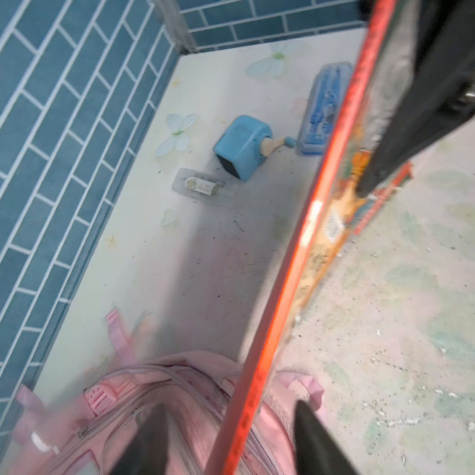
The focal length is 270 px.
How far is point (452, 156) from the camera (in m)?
0.346
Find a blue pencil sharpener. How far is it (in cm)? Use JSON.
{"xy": [241, 145], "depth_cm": 41.3}
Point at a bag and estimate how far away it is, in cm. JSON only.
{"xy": [147, 394], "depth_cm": 34.9}
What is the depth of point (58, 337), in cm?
51.6
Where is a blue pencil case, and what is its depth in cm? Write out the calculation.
Location: (325, 107)
Edges: (307, 155), (337, 62)
Size in the image = sqrt((337 - 307)^2 + (155 - 62)^2) = 98 px
Actual size ≈ 16.3 cm
Distance from the camera = focal length * actual size / size in the image = 270 * 16.3 / 98 = 44.9 cm
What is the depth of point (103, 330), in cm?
47.9
